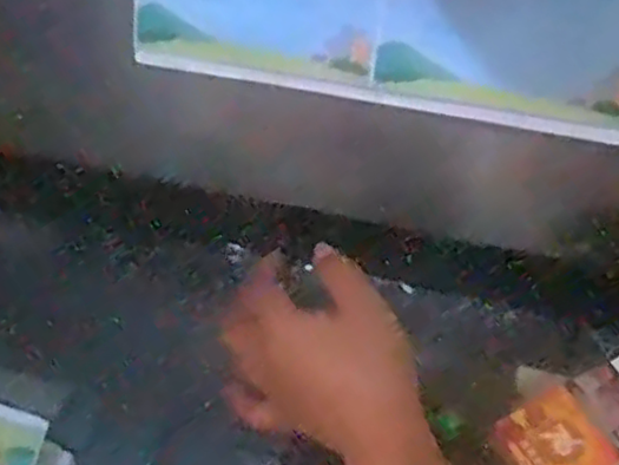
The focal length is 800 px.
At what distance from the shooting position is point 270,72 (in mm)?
500

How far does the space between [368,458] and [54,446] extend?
1.904 ft

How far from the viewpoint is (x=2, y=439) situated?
77.5 centimetres

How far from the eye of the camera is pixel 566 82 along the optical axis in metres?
0.459

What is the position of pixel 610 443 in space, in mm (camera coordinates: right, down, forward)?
(167, 117, 439)

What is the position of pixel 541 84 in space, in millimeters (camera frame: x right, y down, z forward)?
(133, -84, 462)

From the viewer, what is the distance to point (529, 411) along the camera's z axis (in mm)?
452

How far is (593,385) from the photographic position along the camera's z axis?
1.498 feet

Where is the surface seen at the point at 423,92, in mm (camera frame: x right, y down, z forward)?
(68, -83, 479)

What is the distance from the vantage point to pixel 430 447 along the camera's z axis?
40.5 cm

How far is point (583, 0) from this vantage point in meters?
0.442

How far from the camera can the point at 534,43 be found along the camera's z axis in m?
0.457

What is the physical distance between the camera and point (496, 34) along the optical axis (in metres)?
0.460

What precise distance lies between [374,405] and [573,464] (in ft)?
0.381

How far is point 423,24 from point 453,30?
0.017m
